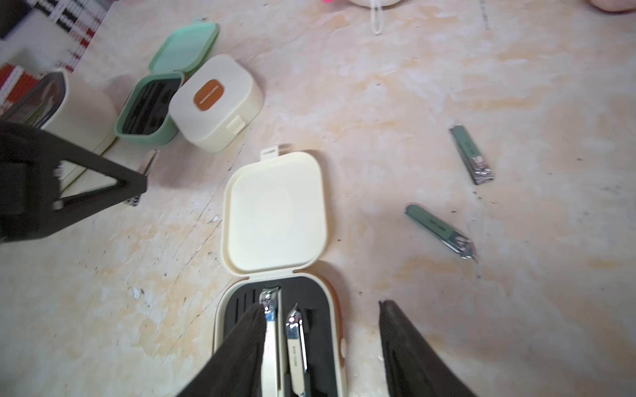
Would the hand remain short of the open cream case at (275, 210) following a 2.8 inches forward move along its axis? Answer yes or no. yes
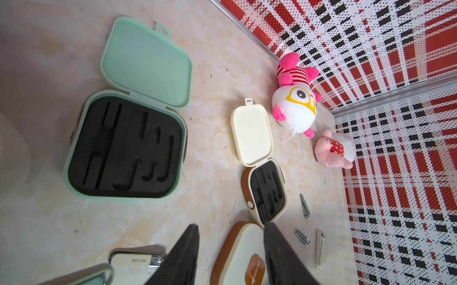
Would the hand remain short of the mint green case at (126, 148) following a 1.4 inches forward move along its axis? Answer yes or no. yes
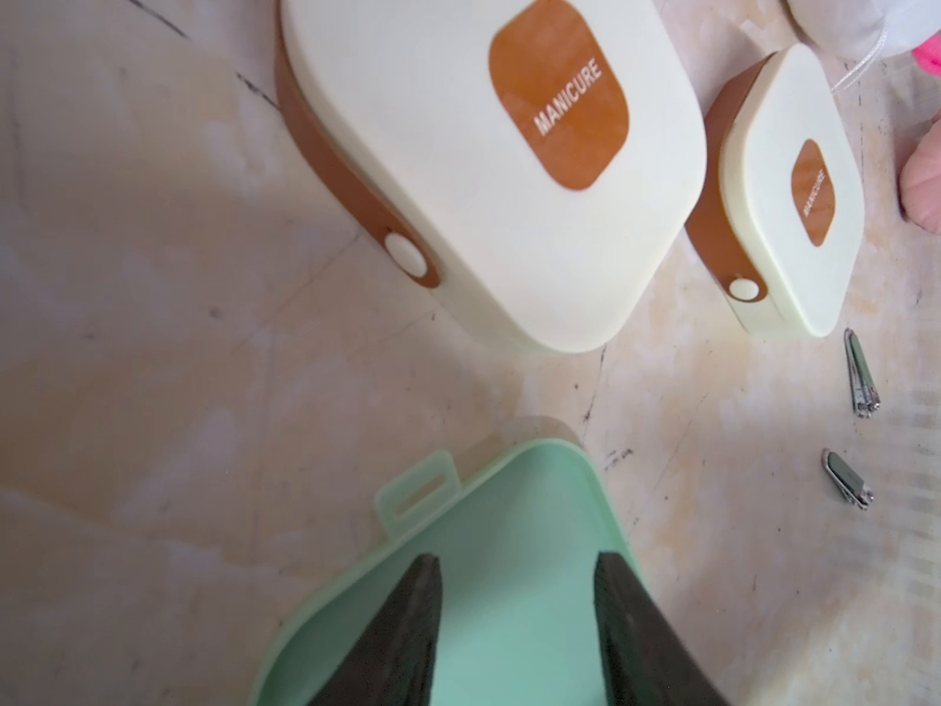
Would the hand remain short of the lid at (494, 520) following a 1.2 inches forward move along its axis? Answer yes or no. no
